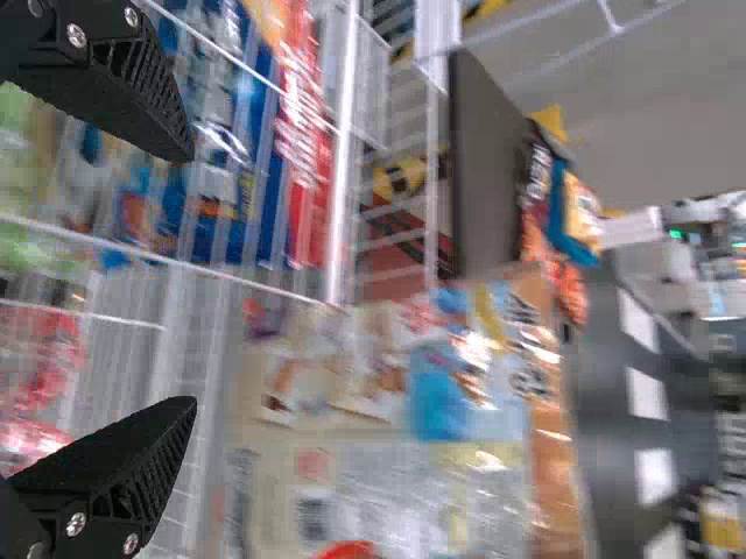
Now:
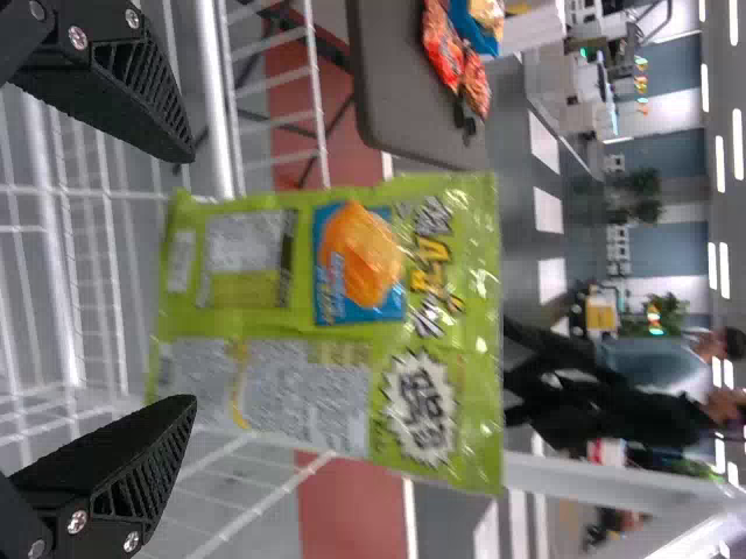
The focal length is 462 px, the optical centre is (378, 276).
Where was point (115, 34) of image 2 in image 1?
on the gripper
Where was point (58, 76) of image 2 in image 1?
on the gripper
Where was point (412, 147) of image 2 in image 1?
hidden
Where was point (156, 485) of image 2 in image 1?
on the gripper
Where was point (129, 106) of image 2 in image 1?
on the gripper
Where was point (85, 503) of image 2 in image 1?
on the gripper
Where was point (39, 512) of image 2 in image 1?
on the gripper
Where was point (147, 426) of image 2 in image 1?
on the gripper
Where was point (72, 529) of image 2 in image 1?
on the gripper
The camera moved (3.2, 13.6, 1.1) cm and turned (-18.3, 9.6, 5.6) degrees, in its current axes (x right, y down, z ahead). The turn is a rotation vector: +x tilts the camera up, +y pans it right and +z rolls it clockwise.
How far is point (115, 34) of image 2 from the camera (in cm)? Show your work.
Match in image 1: it moves with the camera, so can't triangulate
Estimated depth ≈ 10.9 cm
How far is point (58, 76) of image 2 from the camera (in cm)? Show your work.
Match in image 1: it moves with the camera, so can't triangulate
Estimated depth ≈ 10.4 cm
